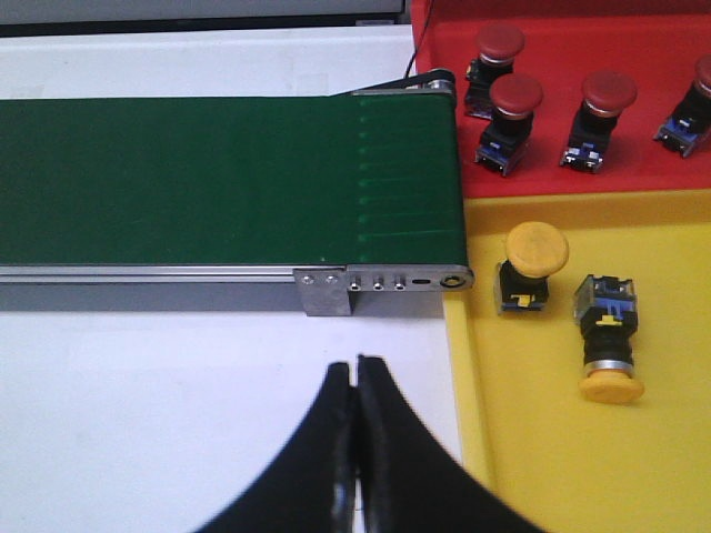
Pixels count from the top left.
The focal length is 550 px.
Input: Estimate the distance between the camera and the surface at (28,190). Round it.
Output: approx. 0.39 m
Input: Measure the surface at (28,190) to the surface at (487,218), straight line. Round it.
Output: approx. 0.33 m
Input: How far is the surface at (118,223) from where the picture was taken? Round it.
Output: approx. 0.37 m
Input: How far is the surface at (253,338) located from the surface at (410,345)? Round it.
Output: approx. 0.11 m
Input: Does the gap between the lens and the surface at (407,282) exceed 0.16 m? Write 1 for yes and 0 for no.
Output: 1
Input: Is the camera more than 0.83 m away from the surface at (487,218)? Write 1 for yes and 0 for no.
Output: 0
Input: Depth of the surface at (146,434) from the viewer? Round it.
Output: approx. 0.37 m
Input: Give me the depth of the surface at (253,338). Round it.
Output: approx. 0.40 m
